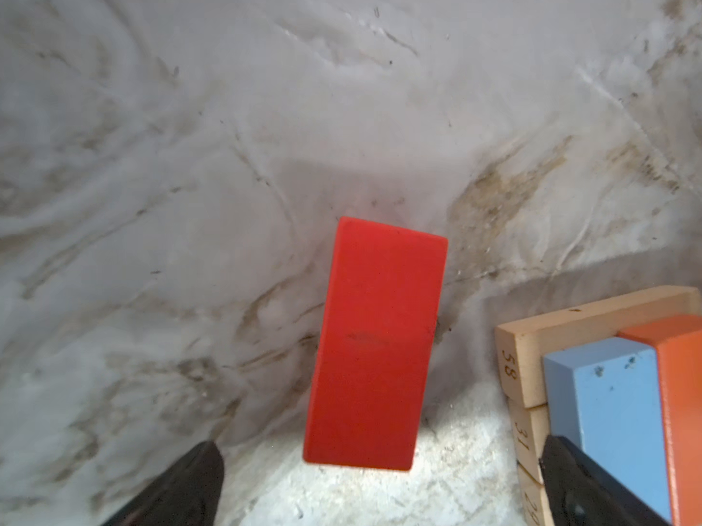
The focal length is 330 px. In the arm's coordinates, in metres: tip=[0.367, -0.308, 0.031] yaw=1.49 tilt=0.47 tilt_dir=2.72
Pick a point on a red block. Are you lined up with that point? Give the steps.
Red block: at (387, 262)
Spot straight below the gripper: (384, 463)
Gap right in the picture ~ 0.002 m
Gap up in the picture ~ 0.054 m
Picture right, in the arm's axes = (cos(yaw), sin(yaw)) = (cos(1.49), sin(1.49)) = (0.081, 0.997)
Picture up, in the arm's axes = (-sin(yaw), cos(yaw)) = (-0.997, 0.081)
Move = gap right * picture right + gap up * picture up = 0.002 * (0.081, 0.997) + 0.054 * (-0.997, 0.081) = (-0.054, 0.006) m
Target = tip + move = (0.367, -0.308) + (-0.054, 0.006) = (0.313, -0.302) m
Distance to move = sqrt((-0.054)**2 + 0.006**2) = 0.054 m
Lined up (within 0.02 m)? 0.054 >= 0.02, so no
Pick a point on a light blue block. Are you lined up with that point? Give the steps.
Light blue block: at (600, 378)
Spot straight below the gripper: (384, 463)
Gap right in the picture ~ 0.063 m
Gap up in the picture ~ 0.022 m
Picture right, in the arm's axes = (cos(yaw), sin(yaw)) = (cos(1.49), sin(1.49)) = (0.081, 0.997)
Picture up, in the arm's axes = (-sin(yaw), cos(yaw)) = (-0.997, 0.081)
Move = gap right * picture right + gap up * picture up = 0.063 * (0.081, 0.997) + 0.022 * (-0.997, 0.081) = (-0.017, 0.065) m
Target = tip + move = (0.367, -0.308) + (-0.017, 0.065) = (0.350, -0.243) m
Distance to move = sqrt((-0.017)**2 + 0.065**2) = 0.067 m
Lined up (within 0.02 m)? 0.067 >= 0.02, so no
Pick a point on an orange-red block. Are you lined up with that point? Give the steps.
Orange-red block: at (693, 340)
Spot straight below the gripper: (384, 463)
Gap right in the picture ~ 0.096 m
Gap up in the picture ~ 0.032 m
Picture right, in the arm's axes = (cos(yaw), sin(yaw)) = (cos(1.49), sin(1.49)) = (0.081, 0.997)
Picture up, in the arm's axes = (-sin(yaw), cos(yaw)) = (-0.997, 0.081)
Move = gap right * picture right + gap up * picture up = 0.096 * (0.081, 0.997) + 0.032 * (-0.997, 0.081) = (-0.024, 0.098) m
Target = tip + move = (0.367, -0.308) + (-0.024, 0.098) = (0.343, -0.210) m
Distance to move = sqrt((-0.024)**2 + 0.098**2) = 0.101 m
Lined up (within 0.02 m)? 0.101 >= 0.02, so no
